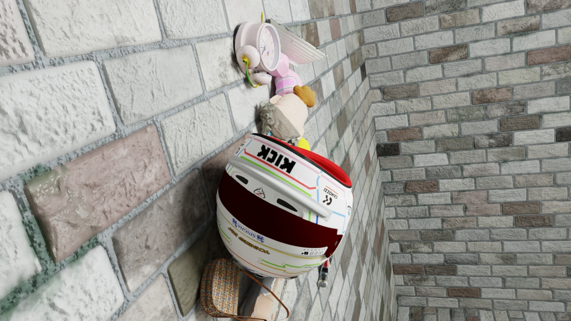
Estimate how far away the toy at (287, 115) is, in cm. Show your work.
Opposite edges: (296, 85), (296, 146)
True size ≈ 14.4 cm
Size in pixels = 146 − 85 = 61 px
Focal length ≈ 410 px
Depth = focal length × true size ÷ size in pixels = 410 × 14.4 ÷ 61 = 96.8 cm
